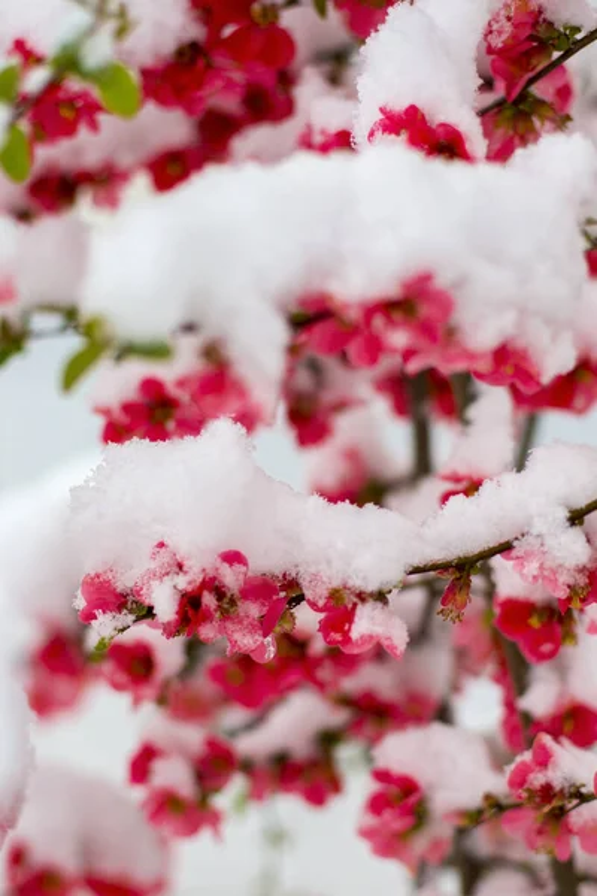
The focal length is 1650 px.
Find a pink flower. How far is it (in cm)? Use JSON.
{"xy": [230, 607], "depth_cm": 53.9}
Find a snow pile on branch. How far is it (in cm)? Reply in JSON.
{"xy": [226, 514], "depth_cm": 55.0}
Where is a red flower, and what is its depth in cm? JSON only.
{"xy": [421, 133], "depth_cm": 56.3}
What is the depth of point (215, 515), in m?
0.549
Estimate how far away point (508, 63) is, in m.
0.634
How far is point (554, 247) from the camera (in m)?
0.538
